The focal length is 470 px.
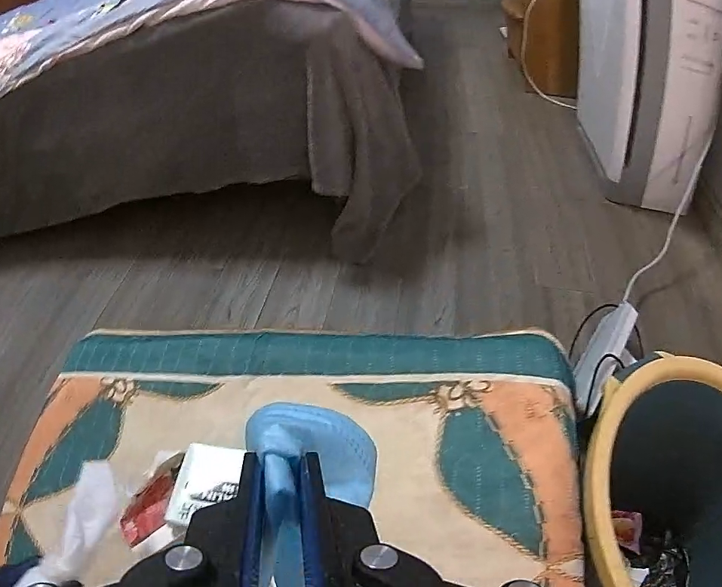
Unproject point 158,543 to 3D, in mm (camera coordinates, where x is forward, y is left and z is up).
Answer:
(286, 148, -185)

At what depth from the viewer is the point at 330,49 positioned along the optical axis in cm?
64.3

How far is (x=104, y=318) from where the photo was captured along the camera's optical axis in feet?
2.75

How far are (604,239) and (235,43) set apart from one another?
2.559 feet

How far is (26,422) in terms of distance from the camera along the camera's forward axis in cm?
66.9

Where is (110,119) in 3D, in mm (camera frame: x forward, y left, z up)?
(791, 480, 369)

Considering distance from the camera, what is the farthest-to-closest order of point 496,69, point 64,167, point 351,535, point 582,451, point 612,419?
1. point 496,69
2. point 64,167
3. point 582,451
4. point 612,419
5. point 351,535

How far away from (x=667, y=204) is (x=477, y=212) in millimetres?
484

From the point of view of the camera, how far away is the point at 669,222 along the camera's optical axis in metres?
0.90

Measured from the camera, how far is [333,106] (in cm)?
69.1

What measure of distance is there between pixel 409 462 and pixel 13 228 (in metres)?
1.27

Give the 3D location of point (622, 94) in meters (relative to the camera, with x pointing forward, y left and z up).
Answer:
(0.796, -0.556, 0.425)

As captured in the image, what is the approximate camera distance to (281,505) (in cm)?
10.4

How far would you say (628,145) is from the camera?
85.2 centimetres

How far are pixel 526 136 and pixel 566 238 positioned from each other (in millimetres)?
457

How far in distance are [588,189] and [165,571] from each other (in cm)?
113.8

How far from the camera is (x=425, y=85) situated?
4.908 feet

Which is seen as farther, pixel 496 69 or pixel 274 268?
pixel 496 69

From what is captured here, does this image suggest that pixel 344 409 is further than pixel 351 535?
Yes

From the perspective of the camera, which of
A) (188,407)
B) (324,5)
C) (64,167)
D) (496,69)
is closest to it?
(188,407)

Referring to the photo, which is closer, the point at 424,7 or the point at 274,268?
the point at 274,268

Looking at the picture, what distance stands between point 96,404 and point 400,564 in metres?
0.43

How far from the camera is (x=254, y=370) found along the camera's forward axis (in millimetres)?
414
